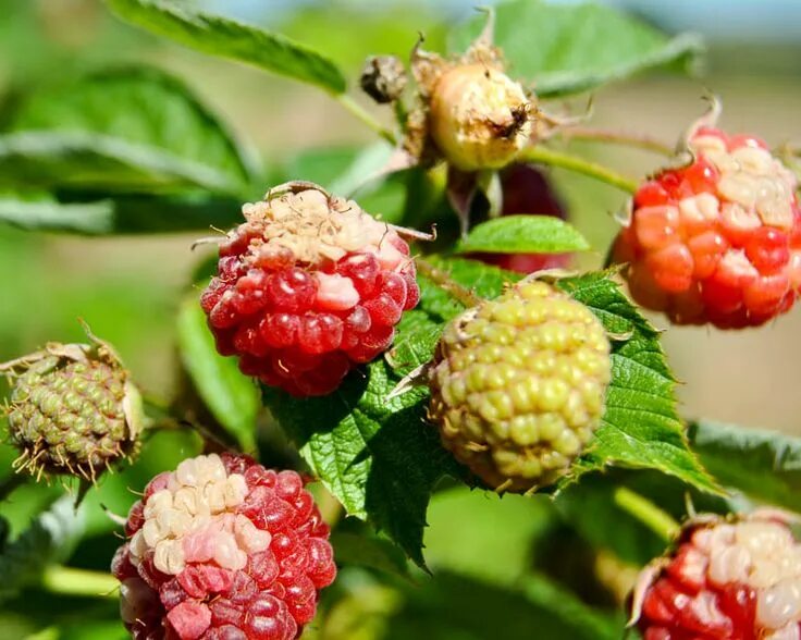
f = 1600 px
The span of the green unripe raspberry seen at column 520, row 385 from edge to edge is 1.6 cm.
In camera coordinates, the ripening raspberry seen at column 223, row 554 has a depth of 14.7 cm.
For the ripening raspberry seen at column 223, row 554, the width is 2.0 cm.
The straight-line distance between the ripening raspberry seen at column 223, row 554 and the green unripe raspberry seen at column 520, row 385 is 3.1 cm.
